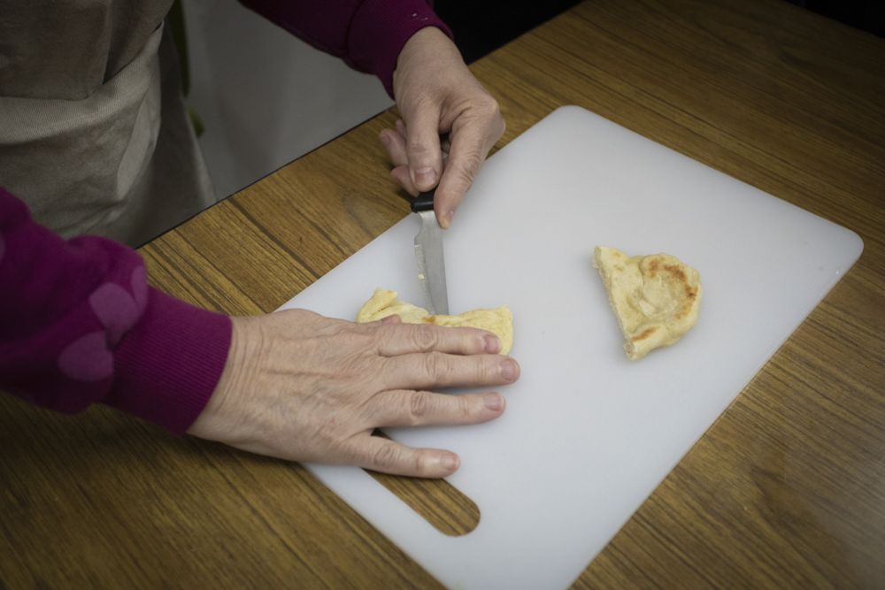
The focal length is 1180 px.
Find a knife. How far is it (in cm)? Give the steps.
Position in the image: (430, 256)
Endpoints: (423, 193), (437, 314)
Size in the image = sqrt((437 - 423)**2 + (314 - 193)**2) = 122 px
True size ~ 7.8 cm
Distance = focal length * true size / size in the image = 1180 * 7.8 / 122 = 75.4 cm
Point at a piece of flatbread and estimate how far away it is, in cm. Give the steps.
Position in the image: (422, 316)
Endpoints: (364, 305), (512, 328)
Size in the image = sqrt((512 - 364)**2 + (328 - 305)**2) = 150 px
True size ~ 9.2 cm
Distance = focal length * true size / size in the image = 1180 * 9.2 / 150 = 72.4 cm
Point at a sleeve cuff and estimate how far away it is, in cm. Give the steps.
Position in the image: (170, 363)
Endpoints: (142, 417), (198, 308)
Size in the image = sqrt((198 - 142)**2 + (417 - 308)**2) = 123 px
True size ~ 6.6 cm
Distance = focal length * true size / size in the image = 1180 * 6.6 / 123 = 63.3 cm
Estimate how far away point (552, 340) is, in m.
0.725
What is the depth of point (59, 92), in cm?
76.3
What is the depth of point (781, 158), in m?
0.847
